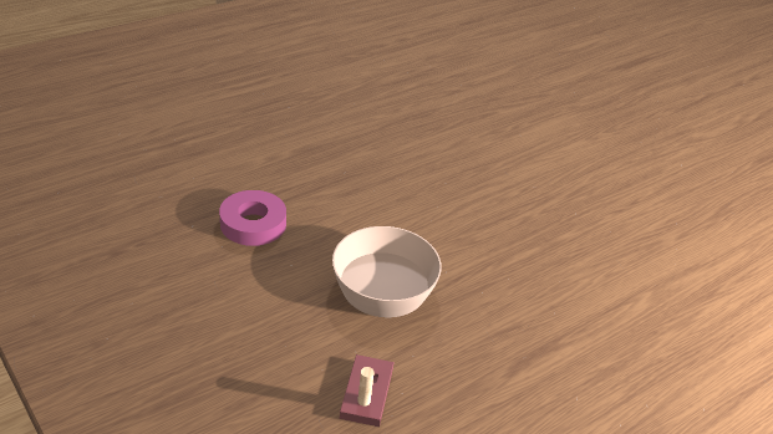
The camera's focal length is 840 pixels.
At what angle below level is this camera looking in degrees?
40°

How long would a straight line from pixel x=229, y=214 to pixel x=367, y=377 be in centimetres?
28.3 cm

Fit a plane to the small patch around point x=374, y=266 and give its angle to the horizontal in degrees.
0°

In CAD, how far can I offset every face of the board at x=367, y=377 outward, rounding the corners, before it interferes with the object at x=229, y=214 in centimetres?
18.5 cm

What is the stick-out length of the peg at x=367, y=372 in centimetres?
4.0 cm

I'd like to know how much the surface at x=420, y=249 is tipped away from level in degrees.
74°

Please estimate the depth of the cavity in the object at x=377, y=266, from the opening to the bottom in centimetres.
2.9 cm

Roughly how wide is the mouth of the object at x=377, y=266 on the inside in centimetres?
10.7 cm

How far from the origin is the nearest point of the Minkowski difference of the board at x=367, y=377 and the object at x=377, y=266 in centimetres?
5.6 cm

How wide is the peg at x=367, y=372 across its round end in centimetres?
1.1 cm

